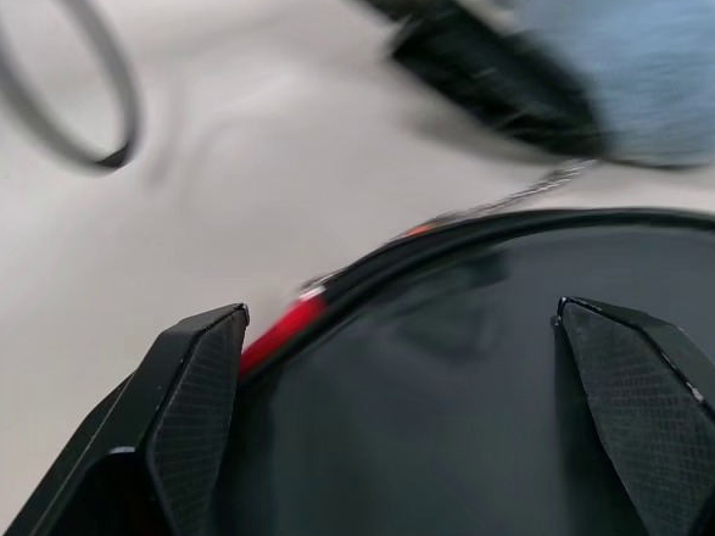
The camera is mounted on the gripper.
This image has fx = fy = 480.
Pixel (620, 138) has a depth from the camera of 147mm.
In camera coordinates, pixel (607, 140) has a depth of 147mm.
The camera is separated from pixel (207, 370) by 77mm.
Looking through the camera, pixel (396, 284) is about 107mm away.
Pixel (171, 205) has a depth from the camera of 144mm.
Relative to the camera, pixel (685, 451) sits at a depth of 65mm.
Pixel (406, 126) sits 164mm from the camera.
